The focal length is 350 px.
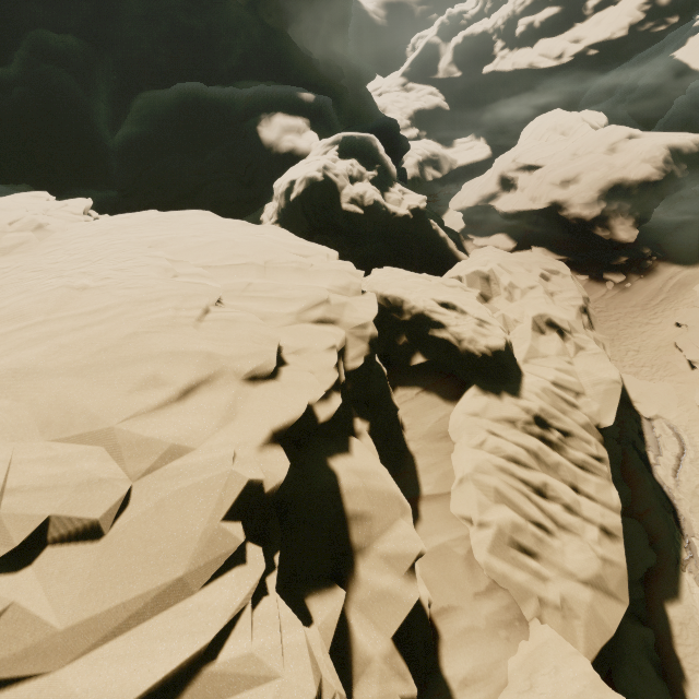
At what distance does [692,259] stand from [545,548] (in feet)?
79.4

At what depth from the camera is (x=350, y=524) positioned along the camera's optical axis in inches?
257

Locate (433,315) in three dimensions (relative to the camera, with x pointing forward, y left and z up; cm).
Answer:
(1249, -299, 123)

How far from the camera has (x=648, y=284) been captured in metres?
22.0

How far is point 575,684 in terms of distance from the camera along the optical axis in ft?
22.1

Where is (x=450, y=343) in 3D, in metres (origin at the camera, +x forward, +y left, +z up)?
(12.30, -3.56, 0.21)

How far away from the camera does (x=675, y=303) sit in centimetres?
2048

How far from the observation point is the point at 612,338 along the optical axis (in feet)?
64.2

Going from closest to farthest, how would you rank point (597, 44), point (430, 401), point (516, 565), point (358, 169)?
point (516, 565)
point (430, 401)
point (358, 169)
point (597, 44)

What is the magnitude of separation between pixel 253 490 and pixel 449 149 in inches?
2157

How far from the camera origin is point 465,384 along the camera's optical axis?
1211cm

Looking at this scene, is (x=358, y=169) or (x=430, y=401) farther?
(x=358, y=169)

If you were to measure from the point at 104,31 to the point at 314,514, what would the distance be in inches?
1431

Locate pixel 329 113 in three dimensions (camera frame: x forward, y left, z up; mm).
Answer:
(25484, 1473, 17242)

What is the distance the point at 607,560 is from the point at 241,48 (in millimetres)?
42317

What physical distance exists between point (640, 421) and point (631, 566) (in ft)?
22.4

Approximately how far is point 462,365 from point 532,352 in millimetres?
3307

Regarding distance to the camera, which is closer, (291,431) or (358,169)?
(291,431)

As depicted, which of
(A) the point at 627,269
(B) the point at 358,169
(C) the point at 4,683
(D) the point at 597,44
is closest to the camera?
(C) the point at 4,683

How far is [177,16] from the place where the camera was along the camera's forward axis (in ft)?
92.5

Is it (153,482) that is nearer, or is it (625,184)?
(153,482)

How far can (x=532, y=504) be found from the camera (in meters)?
9.82

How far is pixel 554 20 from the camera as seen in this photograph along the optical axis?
40.0 m
